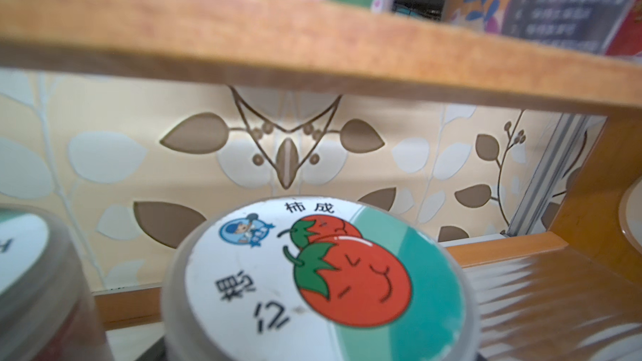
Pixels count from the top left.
the jar seen at (x=54, y=322) lateral offset from jaws	67 millimetres to the left
